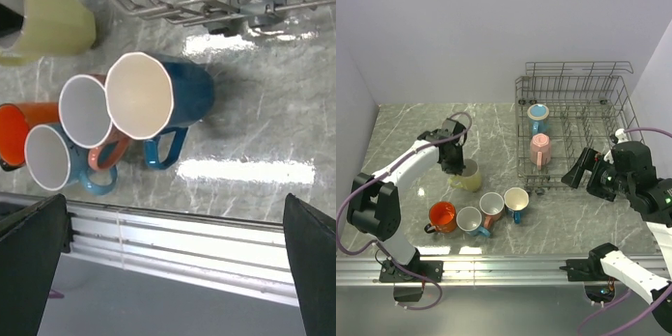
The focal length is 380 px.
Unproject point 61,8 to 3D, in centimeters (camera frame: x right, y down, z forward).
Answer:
(-12.9, -19.3, 45.7)

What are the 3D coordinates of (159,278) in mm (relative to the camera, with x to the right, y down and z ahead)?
(-11, 158, 548)

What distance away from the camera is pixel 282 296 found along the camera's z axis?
447 mm

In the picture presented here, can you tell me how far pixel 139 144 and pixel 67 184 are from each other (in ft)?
0.37

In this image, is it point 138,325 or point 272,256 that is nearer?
point 272,256

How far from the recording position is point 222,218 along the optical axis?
47.5cm

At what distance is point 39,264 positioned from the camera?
127 mm

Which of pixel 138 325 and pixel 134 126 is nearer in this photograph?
pixel 134 126

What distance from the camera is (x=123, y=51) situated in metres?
0.51

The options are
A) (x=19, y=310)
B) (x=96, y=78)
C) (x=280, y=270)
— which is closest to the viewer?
(x=19, y=310)

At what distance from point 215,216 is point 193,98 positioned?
165 mm

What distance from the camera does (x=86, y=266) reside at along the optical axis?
2.075 ft

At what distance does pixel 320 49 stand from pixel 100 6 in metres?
0.30

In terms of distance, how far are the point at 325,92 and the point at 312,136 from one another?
1.88 inches

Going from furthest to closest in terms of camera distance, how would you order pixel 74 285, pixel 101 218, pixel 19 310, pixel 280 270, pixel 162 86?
pixel 74 285 > pixel 101 218 > pixel 280 270 > pixel 162 86 > pixel 19 310

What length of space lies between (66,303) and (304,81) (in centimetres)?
55.0

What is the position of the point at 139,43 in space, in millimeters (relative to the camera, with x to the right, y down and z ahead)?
(-37, -162, 488)

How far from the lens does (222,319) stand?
502 mm

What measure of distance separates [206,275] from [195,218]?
0.08 metres

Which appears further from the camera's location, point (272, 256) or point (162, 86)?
point (272, 256)

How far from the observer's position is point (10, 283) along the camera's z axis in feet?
0.35

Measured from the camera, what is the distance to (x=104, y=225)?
58.8 cm

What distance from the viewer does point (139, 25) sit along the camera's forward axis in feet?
1.59
